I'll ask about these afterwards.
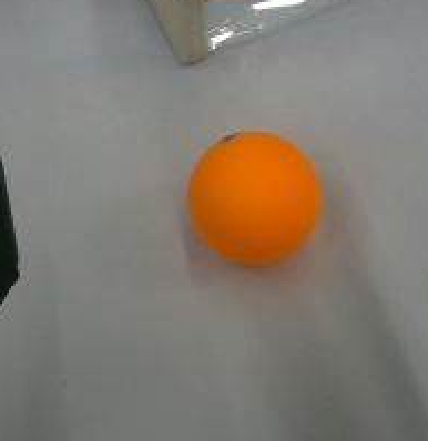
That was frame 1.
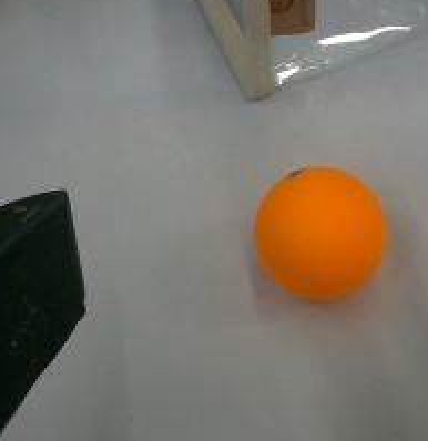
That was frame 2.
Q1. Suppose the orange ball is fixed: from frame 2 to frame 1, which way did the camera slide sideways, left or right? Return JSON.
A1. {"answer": "right"}

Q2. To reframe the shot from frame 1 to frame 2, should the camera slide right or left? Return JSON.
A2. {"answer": "left"}

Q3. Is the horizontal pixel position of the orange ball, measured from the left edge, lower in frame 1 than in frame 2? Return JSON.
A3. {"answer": "yes"}

